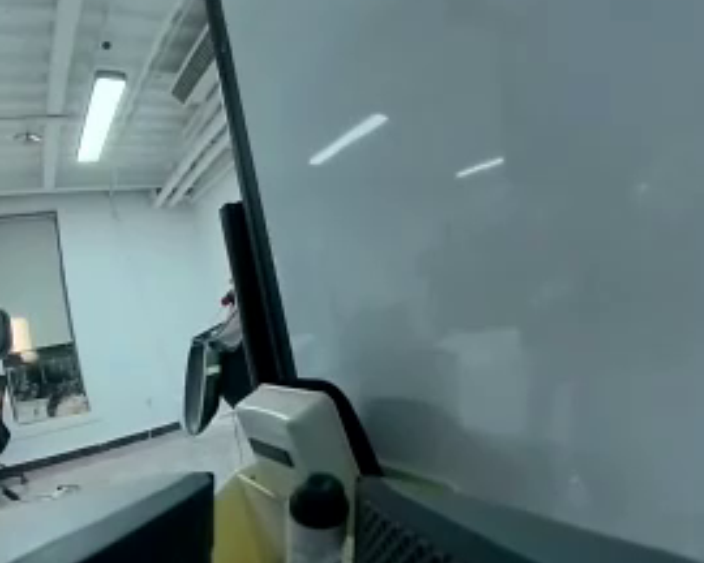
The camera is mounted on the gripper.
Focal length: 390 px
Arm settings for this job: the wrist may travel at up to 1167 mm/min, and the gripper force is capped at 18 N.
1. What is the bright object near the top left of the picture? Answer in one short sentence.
It is a long ceiling light.
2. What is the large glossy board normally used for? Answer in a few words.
Writing and drawing with markers
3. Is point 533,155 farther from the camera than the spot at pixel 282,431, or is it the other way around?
the spot at pixel 282,431
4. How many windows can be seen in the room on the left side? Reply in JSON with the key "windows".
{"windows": 1}
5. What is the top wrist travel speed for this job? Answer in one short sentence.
The wrist may travel at up to 1167 mm/min.
